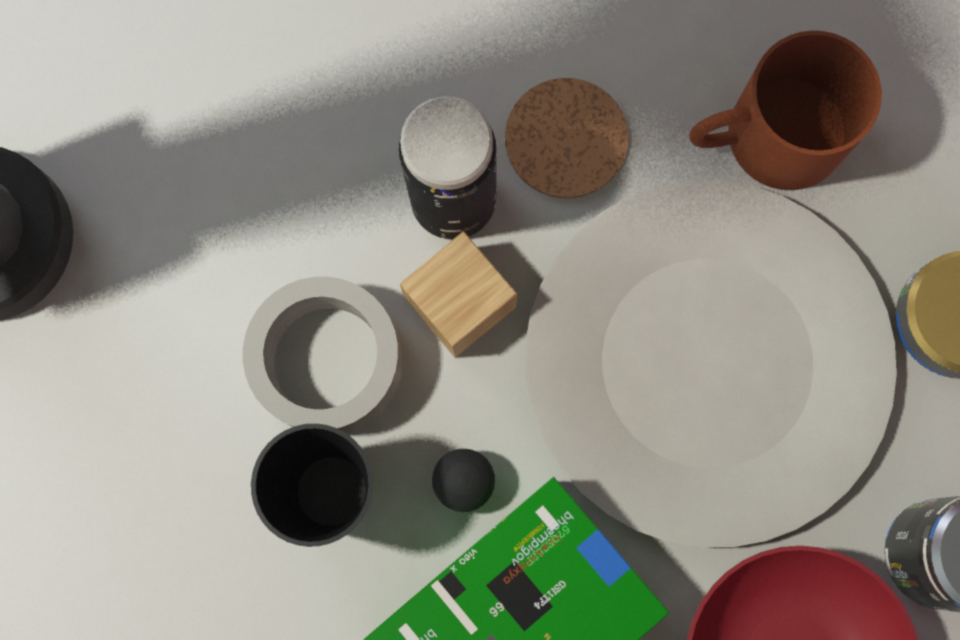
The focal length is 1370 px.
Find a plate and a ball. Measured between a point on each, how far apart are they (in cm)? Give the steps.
Plate: pixel (710, 363), depth ≈ 95.2 cm
Ball: pixel (463, 480), depth ≈ 90.2 cm
Difference in the image plane ≈ 18.7 cm
Depth difference = 95.2 - 90.2 = 5.0 cm
Total distance = √(difference in the image plane² + depth difference²) = √(18.7² + 5.0²) = 19.4 cm
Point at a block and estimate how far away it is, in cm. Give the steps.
Location: (459, 294)
Edges: (430, 259), (488, 329)
Apparent size = √((488 - 430)² + (329 - 259)²) = 91 px
Real size ≈ 6.1 cm
Depth = focal length · real size / apparent size = 1370 · 6.1 / 91 = 91.8 cm
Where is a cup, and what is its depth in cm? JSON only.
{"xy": [311, 485], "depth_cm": 94.1}
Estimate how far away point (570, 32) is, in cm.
99.7
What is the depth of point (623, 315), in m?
0.96
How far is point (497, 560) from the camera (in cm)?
87.2
